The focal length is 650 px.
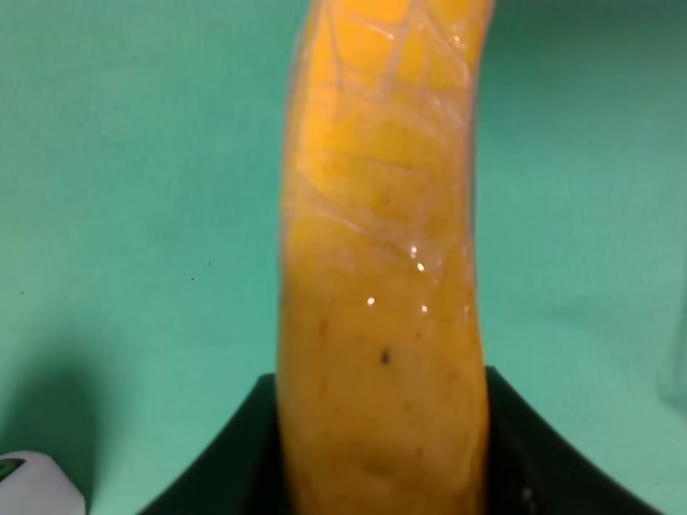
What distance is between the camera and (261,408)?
0.100 metres

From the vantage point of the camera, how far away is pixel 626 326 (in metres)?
0.306

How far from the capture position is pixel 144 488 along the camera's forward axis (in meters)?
0.331

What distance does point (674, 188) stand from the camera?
29.6 cm

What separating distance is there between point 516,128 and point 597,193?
0.047 meters

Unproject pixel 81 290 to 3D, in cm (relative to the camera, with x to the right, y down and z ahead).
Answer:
(-12.6, 1.8, 31.8)

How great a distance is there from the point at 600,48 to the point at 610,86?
0.67 inches

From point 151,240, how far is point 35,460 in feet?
0.396

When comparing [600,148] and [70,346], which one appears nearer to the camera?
[600,148]

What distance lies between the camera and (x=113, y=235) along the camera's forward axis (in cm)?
31.4

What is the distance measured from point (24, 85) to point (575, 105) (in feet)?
0.829

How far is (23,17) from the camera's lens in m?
0.302

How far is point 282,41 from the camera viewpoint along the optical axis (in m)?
0.297

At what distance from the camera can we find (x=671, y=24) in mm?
287

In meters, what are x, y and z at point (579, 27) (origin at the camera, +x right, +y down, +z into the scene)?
(0.104, -0.099, 0.289)

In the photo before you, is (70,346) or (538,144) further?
(70,346)

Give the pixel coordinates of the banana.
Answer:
(375, 268)
